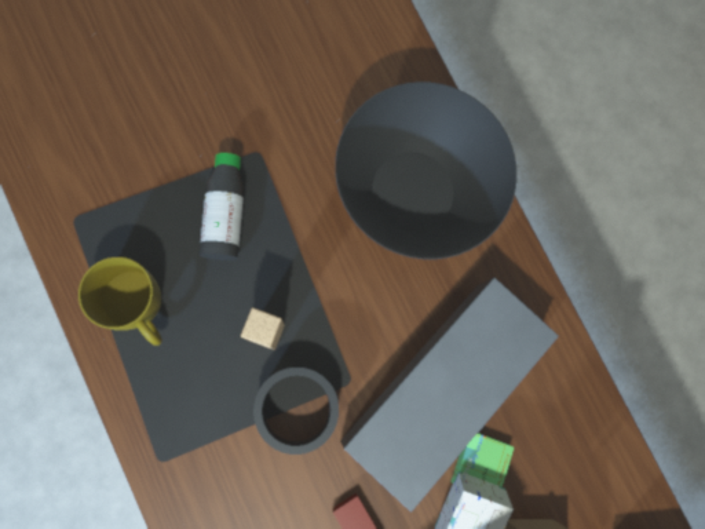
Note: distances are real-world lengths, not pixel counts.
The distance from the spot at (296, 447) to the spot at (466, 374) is 7.9 inches.
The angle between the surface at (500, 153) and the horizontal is 68 degrees.
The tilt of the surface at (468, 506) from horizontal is 20 degrees.
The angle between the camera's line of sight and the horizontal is 80 degrees.
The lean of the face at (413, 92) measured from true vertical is 20 degrees.
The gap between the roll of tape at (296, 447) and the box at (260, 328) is 1.0 inches.
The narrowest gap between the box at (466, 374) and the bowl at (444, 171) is 1.8 inches.
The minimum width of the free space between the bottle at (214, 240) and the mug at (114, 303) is 2.3 inches.
